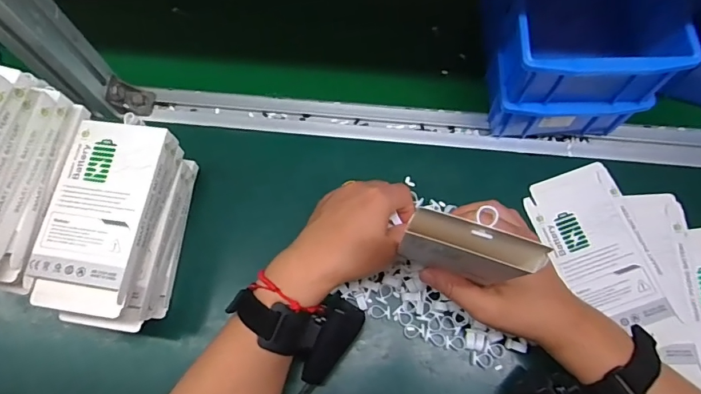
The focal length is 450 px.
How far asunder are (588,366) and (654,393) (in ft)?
0.155

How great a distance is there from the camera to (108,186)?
0.357 metres

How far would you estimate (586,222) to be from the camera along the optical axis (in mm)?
424

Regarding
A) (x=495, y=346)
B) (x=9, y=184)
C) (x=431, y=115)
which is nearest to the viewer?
(x=9, y=184)

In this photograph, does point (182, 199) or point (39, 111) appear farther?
point (182, 199)

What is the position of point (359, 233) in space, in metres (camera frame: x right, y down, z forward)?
(0.008, 0.029, 0.351)

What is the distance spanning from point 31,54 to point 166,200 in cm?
16.7

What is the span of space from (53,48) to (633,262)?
1.785 feet

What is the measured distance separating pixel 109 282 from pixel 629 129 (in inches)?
19.69

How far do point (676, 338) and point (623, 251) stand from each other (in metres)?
0.083

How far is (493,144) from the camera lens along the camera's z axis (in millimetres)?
470

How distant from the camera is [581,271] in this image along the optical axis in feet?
1.343

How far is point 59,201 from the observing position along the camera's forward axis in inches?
13.95

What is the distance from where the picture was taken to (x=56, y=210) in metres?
0.352

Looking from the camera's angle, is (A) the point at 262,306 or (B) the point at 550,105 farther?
(B) the point at 550,105

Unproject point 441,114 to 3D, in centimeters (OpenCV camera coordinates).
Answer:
(9.7, -8.6, 49.0)

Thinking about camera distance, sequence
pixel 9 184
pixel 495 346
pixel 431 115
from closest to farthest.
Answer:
pixel 9 184 < pixel 495 346 < pixel 431 115

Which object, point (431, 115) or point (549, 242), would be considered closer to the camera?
point (549, 242)

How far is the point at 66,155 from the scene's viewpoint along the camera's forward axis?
14.50 inches

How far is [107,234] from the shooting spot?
0.343 m

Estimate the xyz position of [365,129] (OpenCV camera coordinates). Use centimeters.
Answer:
(1.6, -7.0, 48.5)

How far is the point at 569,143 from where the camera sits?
46.8 centimetres

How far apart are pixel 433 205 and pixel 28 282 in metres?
0.344
